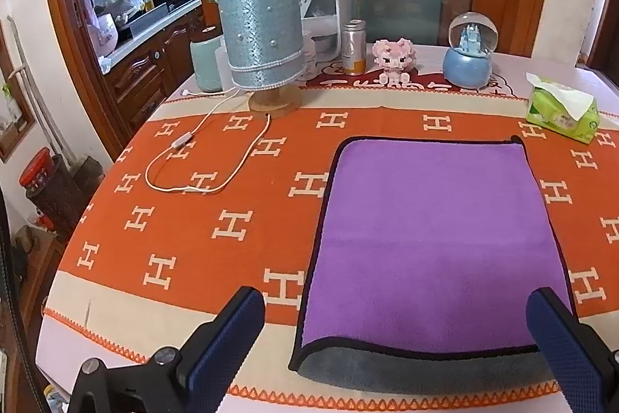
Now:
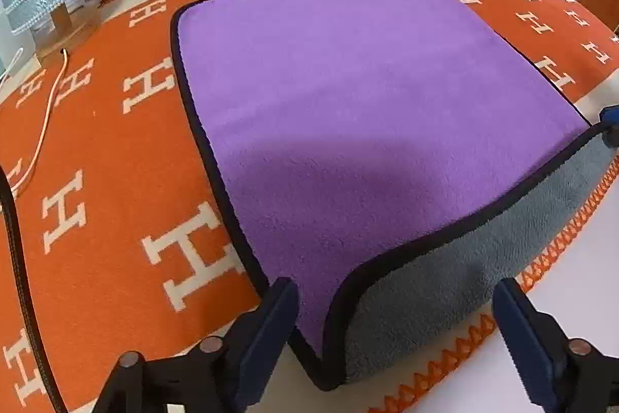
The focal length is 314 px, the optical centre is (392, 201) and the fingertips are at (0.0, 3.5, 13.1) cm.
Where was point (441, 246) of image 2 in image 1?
[381, 354]
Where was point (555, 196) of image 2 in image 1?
[479, 371]
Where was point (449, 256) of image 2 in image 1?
[382, 360]
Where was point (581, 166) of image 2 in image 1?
[520, 362]
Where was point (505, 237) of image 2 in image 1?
[424, 371]
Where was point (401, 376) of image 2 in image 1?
[333, 394]
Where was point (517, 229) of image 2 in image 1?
[438, 372]
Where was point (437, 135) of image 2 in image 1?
[436, 299]
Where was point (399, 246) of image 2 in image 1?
[362, 341]
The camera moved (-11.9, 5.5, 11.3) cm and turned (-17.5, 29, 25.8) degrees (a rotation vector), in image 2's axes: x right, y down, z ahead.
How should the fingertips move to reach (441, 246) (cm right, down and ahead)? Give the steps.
In image 1: (381, 354)
Lens distortion: large, but it mostly cancels out here
Corrected for the turn = (381, 354) rotated by (17.5, -29, -25.8) degrees = (270, 284)
Shift in x = 270 - 441 = -171 px
Pixels from centre = 270 - 392 = -122 px
Depth = (focal length × move right - pixels from centre × move ahead) / shift = (314 × (-11.9) - (-122) × 11.3) / (-171) = (-3736.6 - (-1378.6)) / (-171) = -2358 / (-171) = 13.8 cm
Right of the camera = (x - centre x) × depth / focal length = (441 - 392) × 13.8 / 314 = 2.2 cm
Down from the camera = (y - centre y) × depth / focal length = (246 - 201) × 13.8 / 314 = 2.0 cm
From the fingertips = (right, down, depth) - fingertips = (2.2, 2.0, 13.8) - (0.0, 3.5, 13.1) = (2.2, -1.5, 0.7) cm
Would the fingertips close on that exact spot? maybe
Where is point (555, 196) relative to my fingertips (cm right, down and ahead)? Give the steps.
In image 1: (479, 371)
Lens distortion: large, but it mostly cancels out here
Corrected for the turn = (479, 371) rotated by (17.5, -29, -25.8) degrees = (357, 245)
Shift in x = 357 - 555 = -198 px
Pixels from centre = 357 - 392 = -35 px
Depth = (focal length × move right - pixels from centre × move ahead) / shift = (314 × (-11.9) - (-35) × 11.3) / (-198) = (-3736.6 - (-395.5)) / (-198) = -3341.1 / (-198) = 16.9 cm
Right of the camera ≈ 9.8 cm
Down from the camera ≈ -0.3 cm
From the fingertips = (right, down, depth) - fingertips = (9.8, -0.3, 16.9) - (0.0, 3.5, 13.1) = (9.8, -3.8, 3.8) cm
Would the fingertips close on that exact spot? no
